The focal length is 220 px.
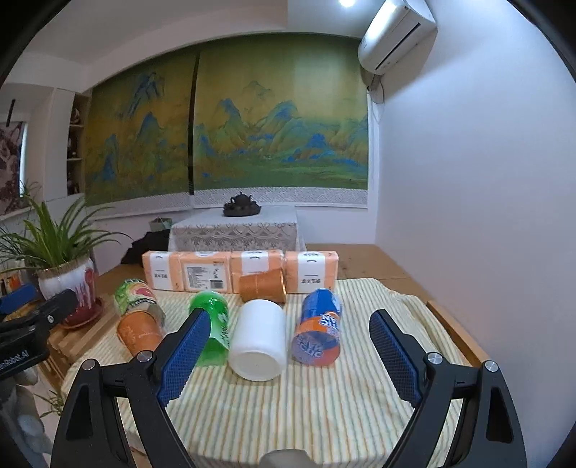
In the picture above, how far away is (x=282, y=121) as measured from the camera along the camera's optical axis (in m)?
1.563

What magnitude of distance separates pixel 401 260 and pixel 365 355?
1259 mm

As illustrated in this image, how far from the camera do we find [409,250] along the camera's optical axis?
4.134 feet

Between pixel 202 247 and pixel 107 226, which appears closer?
pixel 202 247

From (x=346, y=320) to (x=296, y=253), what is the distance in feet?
0.570

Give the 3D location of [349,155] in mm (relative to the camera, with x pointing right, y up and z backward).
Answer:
(491, 760, -1649)

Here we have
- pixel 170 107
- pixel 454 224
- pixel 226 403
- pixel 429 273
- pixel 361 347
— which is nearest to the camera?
pixel 226 403

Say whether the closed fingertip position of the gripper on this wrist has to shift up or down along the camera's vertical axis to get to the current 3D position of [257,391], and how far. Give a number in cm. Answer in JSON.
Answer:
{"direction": "down", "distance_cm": 14.0}

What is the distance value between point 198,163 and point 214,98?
591mm

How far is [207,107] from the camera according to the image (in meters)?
1.501

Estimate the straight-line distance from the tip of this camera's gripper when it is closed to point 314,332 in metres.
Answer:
0.151

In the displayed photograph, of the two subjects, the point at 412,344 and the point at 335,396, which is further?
the point at 335,396

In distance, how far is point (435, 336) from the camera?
0.318 metres

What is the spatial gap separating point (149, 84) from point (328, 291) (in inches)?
93.99

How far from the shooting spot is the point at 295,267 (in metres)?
0.451

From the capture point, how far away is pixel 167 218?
1761 mm

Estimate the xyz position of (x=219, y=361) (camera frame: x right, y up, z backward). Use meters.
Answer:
(-0.095, -0.154, -0.267)

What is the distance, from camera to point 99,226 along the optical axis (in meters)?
1.781

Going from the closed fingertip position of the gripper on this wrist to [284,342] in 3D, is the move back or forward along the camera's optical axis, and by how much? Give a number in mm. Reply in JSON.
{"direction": "forward", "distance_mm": 133}

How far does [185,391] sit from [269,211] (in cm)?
133.8

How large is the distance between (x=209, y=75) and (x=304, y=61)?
2.707 feet

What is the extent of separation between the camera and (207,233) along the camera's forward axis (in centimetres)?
113.7

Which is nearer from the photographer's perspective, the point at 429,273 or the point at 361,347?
the point at 361,347

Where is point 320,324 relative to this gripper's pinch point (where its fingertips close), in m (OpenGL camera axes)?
(0.039, -0.060, -0.143)

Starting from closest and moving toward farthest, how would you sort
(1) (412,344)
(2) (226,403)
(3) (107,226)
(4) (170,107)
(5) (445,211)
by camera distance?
1. (1) (412,344)
2. (2) (226,403)
3. (5) (445,211)
4. (4) (170,107)
5. (3) (107,226)

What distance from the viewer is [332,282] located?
46.6 cm

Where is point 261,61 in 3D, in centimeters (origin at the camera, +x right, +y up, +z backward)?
(-23.3, 159.2, -137.5)
